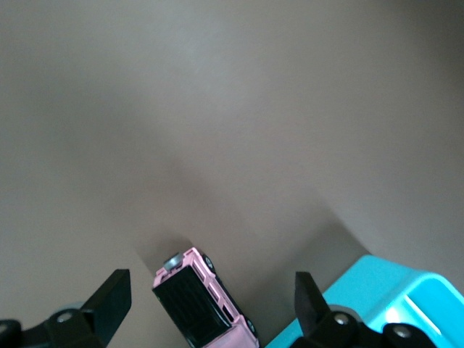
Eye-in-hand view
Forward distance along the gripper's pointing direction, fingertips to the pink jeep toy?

9.2 centimetres

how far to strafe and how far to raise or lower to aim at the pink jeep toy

2.7 centimetres left and 6.3 centimetres down

